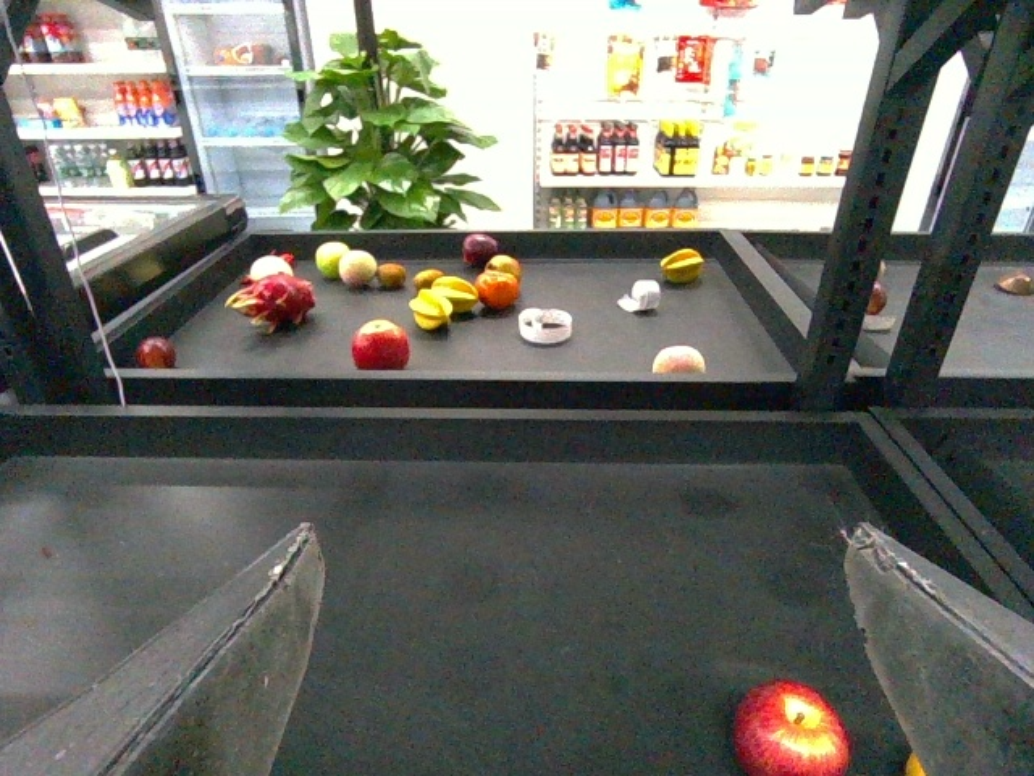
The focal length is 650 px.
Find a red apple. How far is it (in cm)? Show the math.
Location: (790, 733)
Edges: (734, 727), (844, 727)
Size in the image = 844 - 734 = 110 px
Actual size ~ 7.8 cm
Distance from the camera = focal length * actual size / size in the image = 650 * 7.8 / 110 = 46.1 cm
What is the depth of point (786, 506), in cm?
77.2
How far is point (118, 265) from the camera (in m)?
1.148
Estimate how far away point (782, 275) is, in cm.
133.2
